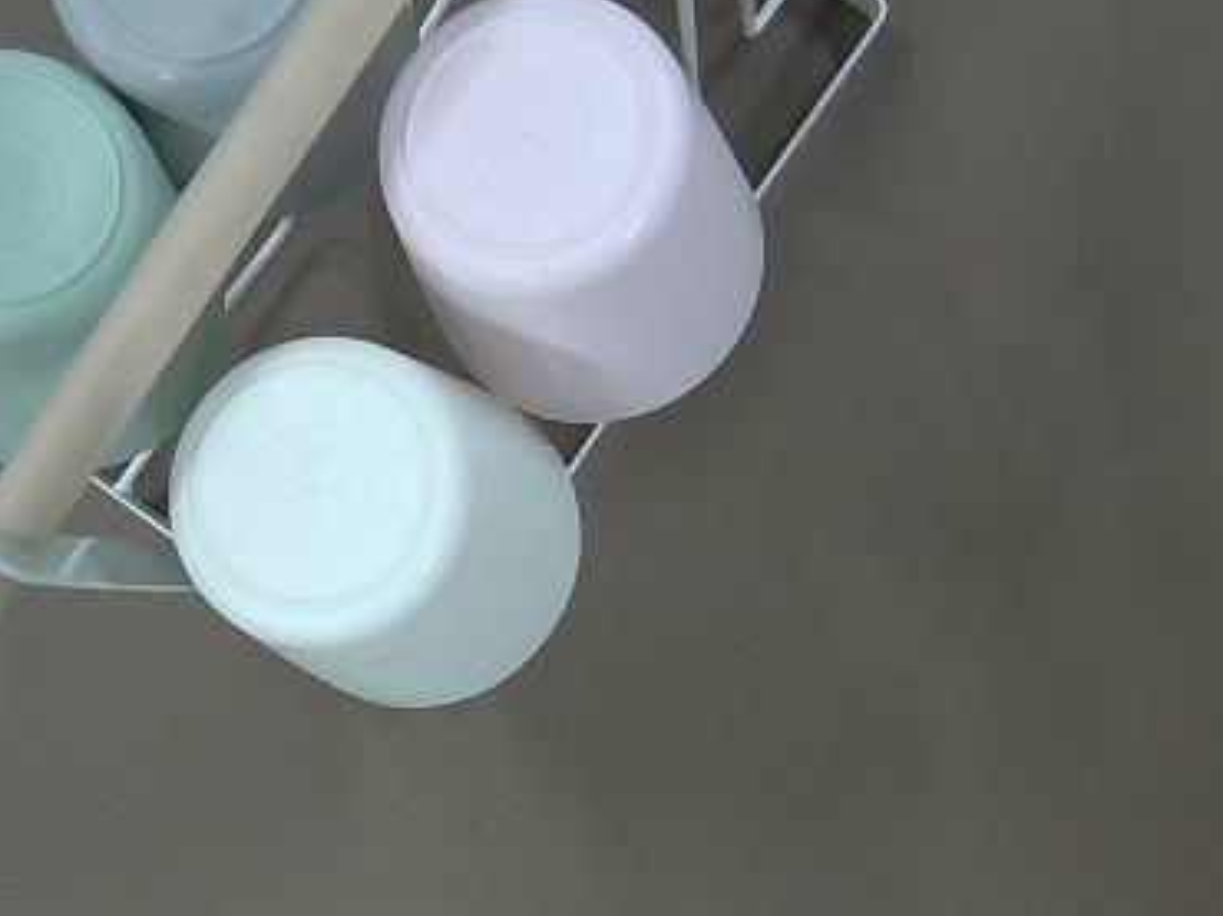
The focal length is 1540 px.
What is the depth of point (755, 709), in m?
0.42
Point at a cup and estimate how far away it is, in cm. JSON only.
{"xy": [378, 520], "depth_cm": 26.9}
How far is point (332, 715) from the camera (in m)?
0.44
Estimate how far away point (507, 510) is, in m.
0.29
